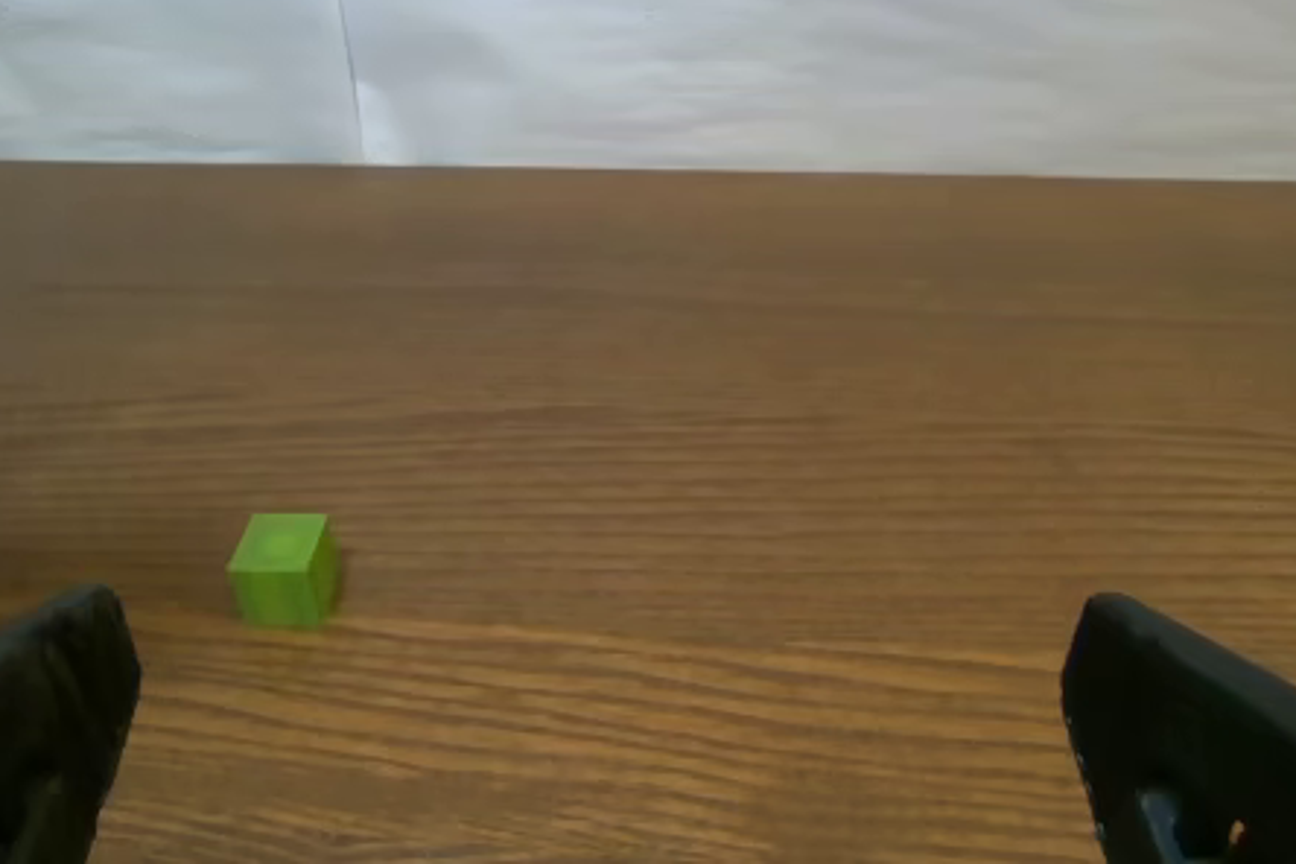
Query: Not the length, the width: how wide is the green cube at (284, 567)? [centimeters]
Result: 3
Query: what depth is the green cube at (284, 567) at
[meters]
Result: 0.31
